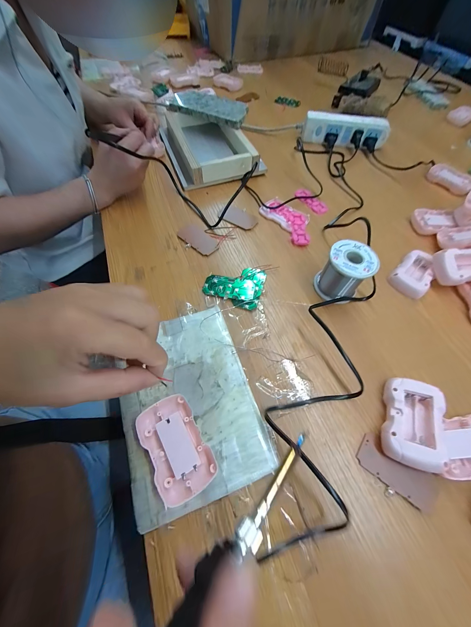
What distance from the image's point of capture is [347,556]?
0.666 feet

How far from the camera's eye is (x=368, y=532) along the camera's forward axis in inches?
8.37

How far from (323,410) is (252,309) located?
153 millimetres

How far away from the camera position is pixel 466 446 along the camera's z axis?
23.5cm

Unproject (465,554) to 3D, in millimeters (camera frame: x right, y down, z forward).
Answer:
(209, 218, 205)

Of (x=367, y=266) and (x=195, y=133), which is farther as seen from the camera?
(x=195, y=133)

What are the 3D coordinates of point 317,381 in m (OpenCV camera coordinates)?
(0.099, 0.083, 0.275)

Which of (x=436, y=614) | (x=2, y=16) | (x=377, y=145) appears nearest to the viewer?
(x=436, y=614)

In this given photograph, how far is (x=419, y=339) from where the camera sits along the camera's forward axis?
12.15 inches

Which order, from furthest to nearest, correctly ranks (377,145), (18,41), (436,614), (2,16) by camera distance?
(377,145) → (18,41) → (2,16) → (436,614)

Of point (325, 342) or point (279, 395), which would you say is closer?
point (279, 395)

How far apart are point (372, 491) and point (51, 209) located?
59.0 centimetres

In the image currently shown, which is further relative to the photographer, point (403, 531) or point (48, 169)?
point (48, 169)

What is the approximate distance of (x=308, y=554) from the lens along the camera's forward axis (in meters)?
0.201

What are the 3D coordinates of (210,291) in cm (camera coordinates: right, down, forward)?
(-3.6, -3.3, 33.1)

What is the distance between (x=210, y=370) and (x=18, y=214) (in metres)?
0.397

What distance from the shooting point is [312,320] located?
1.035 feet

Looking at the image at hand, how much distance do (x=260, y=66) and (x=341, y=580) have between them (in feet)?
4.332

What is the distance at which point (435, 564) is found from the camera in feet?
0.663

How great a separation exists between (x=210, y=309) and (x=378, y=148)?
58.9 centimetres

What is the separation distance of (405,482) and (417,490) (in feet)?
0.038

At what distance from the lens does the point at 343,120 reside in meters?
0.526

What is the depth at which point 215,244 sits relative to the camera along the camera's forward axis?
0.381m
